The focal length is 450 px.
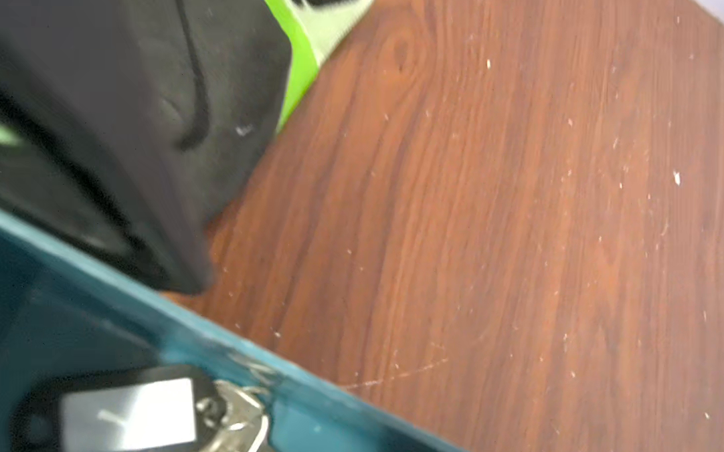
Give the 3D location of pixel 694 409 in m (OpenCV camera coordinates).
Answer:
(0.241, 0.130, 0.373)

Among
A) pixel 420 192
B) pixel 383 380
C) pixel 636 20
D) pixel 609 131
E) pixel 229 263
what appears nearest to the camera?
pixel 229 263

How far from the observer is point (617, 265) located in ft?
1.201

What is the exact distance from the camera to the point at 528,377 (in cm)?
29.1

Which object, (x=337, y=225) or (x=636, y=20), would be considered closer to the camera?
(x=337, y=225)

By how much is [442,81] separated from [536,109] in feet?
0.277

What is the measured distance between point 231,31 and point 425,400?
0.199 m

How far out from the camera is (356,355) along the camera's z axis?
229 millimetres

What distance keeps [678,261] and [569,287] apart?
13.4cm

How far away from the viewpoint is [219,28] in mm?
209

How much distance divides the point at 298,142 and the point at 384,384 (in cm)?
12.7

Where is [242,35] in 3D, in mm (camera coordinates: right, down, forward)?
(-57, -82, 214)

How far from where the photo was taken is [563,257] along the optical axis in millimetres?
335

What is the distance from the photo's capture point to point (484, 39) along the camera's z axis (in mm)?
349

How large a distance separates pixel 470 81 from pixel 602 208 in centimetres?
13.5

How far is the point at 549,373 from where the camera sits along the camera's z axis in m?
0.302

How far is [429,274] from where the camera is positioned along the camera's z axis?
0.270 meters

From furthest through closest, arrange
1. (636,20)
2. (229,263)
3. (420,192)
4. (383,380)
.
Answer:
(636,20)
(420,192)
(383,380)
(229,263)

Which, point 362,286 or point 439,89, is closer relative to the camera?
point 362,286

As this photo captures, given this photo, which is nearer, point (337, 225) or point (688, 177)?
point (337, 225)

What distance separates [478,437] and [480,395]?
2.2cm

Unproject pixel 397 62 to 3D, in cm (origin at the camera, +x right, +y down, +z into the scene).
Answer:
(1.9, -9.2, 29.8)

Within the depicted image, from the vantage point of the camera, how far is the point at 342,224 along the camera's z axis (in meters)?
0.245
